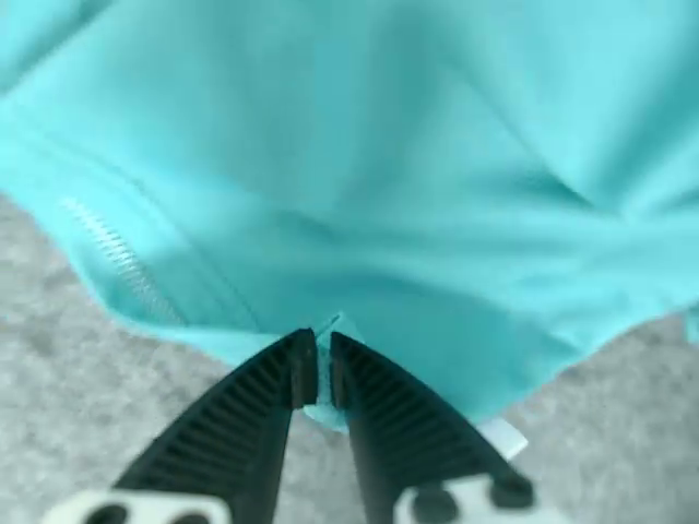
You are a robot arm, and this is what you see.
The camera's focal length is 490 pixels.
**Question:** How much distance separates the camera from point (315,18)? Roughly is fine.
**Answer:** The depth is 13 centimeters.

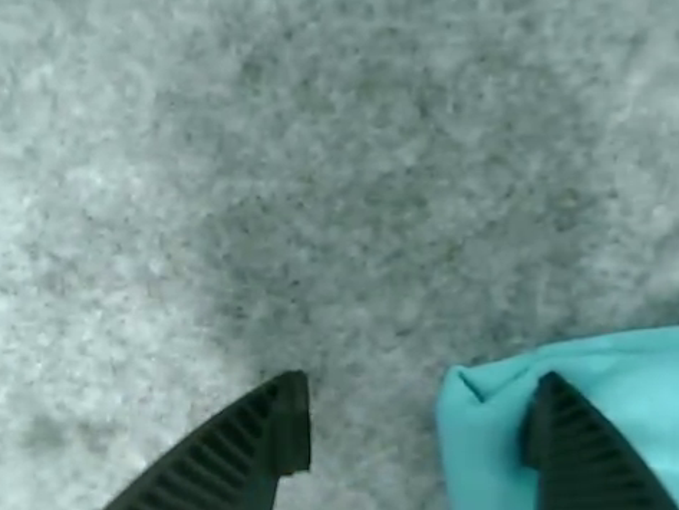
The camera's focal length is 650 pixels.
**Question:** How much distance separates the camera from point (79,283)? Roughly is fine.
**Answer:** The depth is 12 centimeters.

